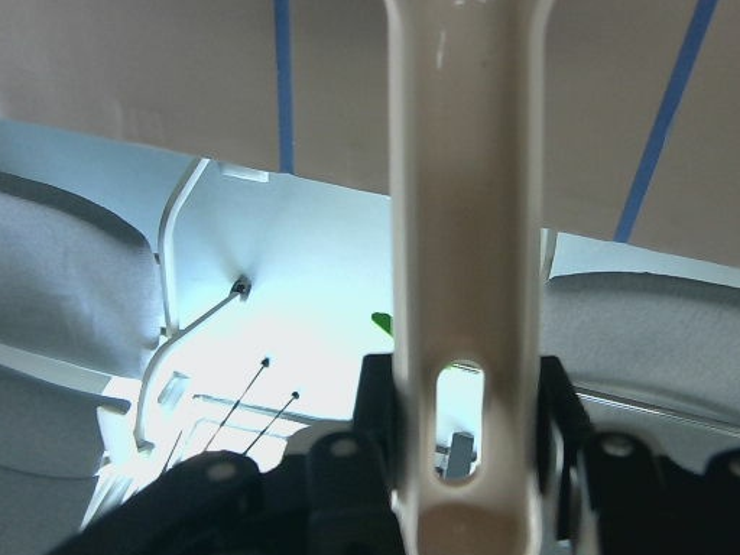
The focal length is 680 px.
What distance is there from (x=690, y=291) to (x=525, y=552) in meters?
0.88

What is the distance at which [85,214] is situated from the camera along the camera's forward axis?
4.106 ft

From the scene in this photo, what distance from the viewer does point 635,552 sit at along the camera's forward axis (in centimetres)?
8.3

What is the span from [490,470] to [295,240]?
164.4cm

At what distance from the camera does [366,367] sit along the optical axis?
0.15m

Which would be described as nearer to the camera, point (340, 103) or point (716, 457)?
point (716, 457)

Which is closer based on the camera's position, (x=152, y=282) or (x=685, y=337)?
(x=685, y=337)

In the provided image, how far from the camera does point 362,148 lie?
0.51m

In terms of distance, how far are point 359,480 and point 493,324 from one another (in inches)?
2.05

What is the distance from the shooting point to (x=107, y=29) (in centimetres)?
49.9

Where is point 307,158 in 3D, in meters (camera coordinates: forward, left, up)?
(0.530, 0.049, 0.093)

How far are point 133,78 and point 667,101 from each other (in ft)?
1.26

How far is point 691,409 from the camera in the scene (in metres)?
1.03

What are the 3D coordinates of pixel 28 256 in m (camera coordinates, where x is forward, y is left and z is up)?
(1.309, 0.637, 0.040)

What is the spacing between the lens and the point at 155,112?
532 millimetres

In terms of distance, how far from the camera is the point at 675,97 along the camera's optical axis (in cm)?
41.4

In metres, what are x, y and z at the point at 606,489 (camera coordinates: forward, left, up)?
(0.098, -0.035, -0.031)

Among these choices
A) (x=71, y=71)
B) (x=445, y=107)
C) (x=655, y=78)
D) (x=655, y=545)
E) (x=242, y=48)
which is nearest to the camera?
(x=655, y=545)

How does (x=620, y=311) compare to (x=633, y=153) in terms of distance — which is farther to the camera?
(x=620, y=311)

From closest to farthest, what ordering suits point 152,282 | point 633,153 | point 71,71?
point 633,153, point 71,71, point 152,282

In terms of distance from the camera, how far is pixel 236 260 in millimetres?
1857

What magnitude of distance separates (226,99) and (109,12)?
9.9 cm

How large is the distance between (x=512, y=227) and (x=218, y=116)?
42.5cm
